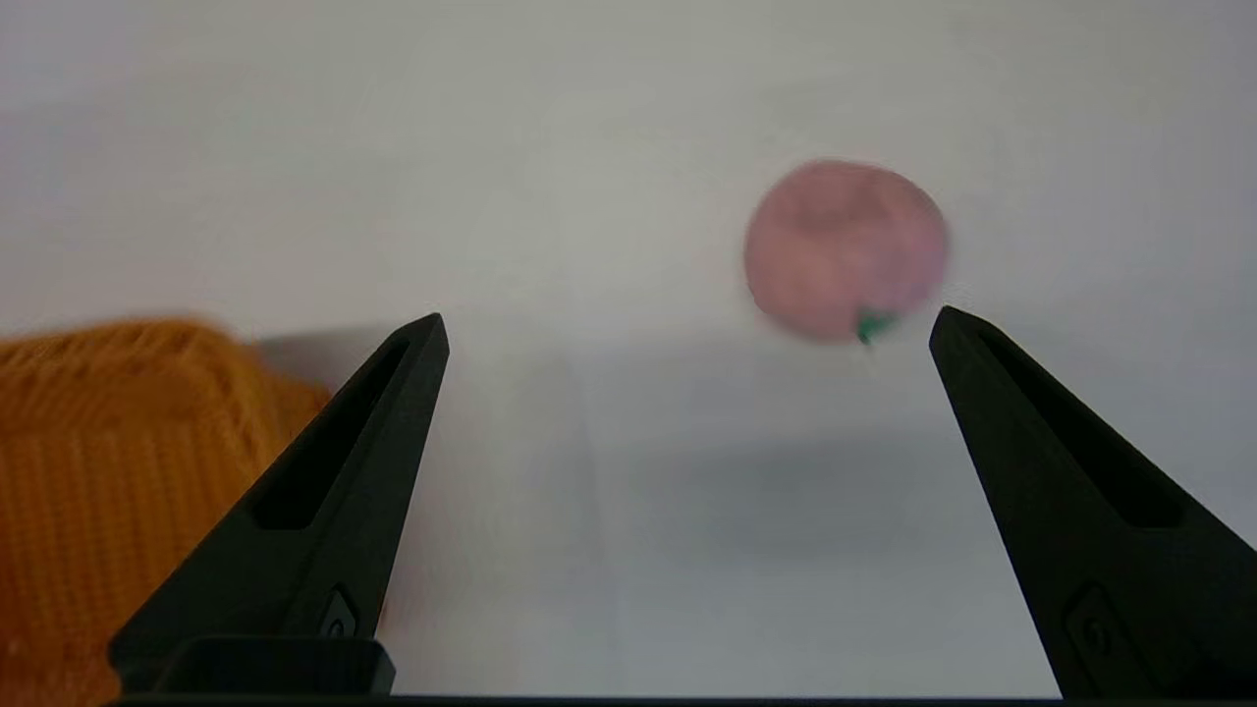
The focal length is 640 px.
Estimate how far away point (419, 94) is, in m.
0.28
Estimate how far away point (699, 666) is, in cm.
27.6
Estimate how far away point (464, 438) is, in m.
0.29
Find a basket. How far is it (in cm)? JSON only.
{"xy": [118, 443], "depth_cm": 31.2}
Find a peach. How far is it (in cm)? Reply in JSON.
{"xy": [846, 251], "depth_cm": 21.0}
